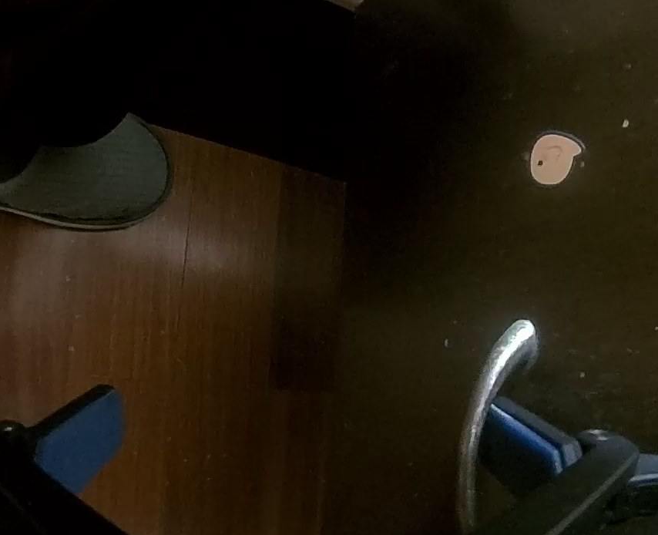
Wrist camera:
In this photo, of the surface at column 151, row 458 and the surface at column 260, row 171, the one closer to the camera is the surface at column 151, row 458.
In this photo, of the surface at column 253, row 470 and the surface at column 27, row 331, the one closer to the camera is the surface at column 27, row 331.
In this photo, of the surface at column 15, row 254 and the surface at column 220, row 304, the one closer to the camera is the surface at column 15, row 254.
